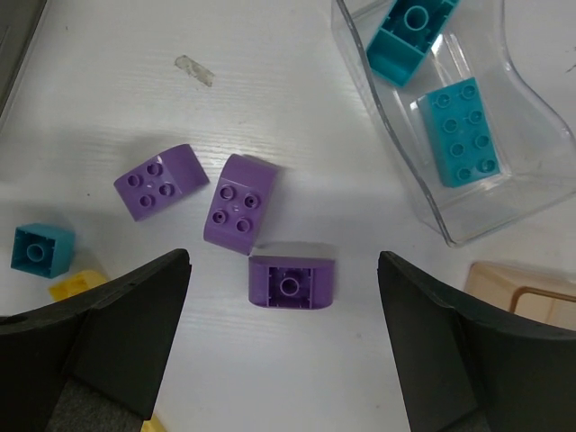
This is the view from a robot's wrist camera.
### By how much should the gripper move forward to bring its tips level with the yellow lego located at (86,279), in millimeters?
44 mm.

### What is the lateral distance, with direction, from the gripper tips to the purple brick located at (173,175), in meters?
0.078 m left.

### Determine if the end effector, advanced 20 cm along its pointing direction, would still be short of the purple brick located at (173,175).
No.

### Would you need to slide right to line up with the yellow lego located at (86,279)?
No.

